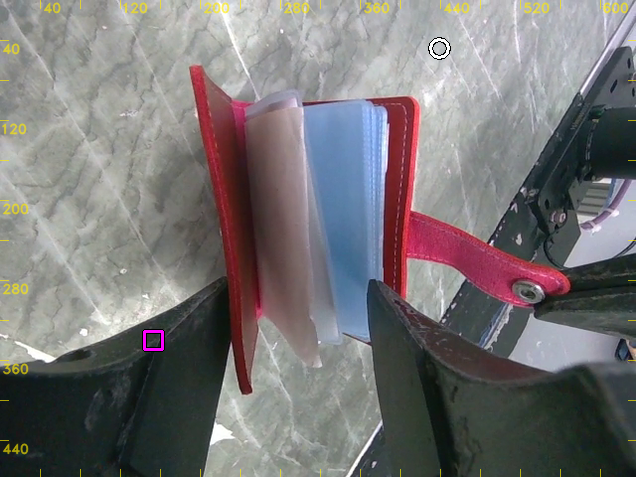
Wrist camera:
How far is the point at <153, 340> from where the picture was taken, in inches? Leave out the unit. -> 3.3
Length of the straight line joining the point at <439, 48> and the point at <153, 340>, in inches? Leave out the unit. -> 9.5
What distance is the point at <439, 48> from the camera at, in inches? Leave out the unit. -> 9.5
